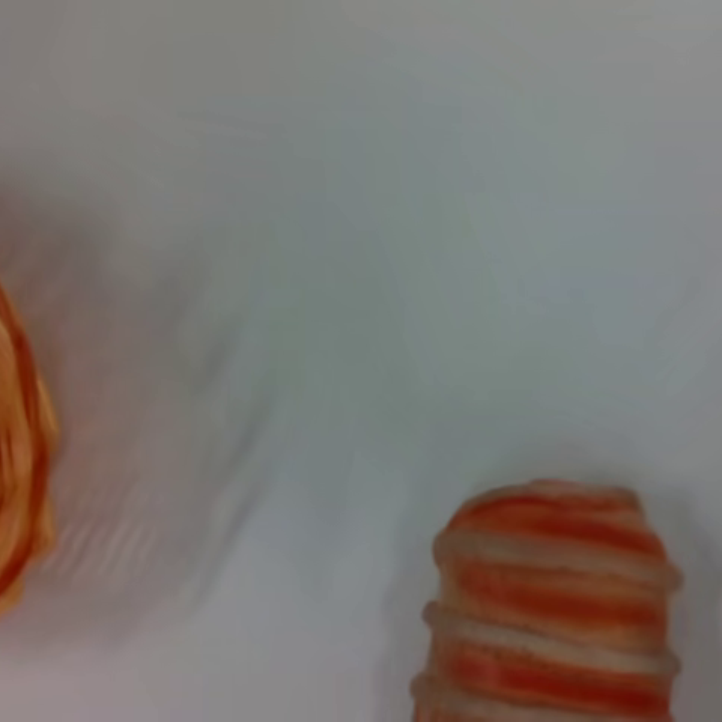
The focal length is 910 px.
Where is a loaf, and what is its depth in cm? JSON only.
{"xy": [552, 600], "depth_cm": 21.3}
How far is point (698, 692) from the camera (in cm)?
23.9
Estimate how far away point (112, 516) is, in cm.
27.0
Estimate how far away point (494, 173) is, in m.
0.282
